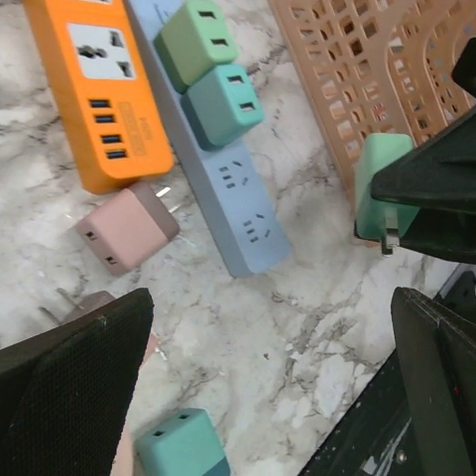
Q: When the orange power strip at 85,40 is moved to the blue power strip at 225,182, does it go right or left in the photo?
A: right
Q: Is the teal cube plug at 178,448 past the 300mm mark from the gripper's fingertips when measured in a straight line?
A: no
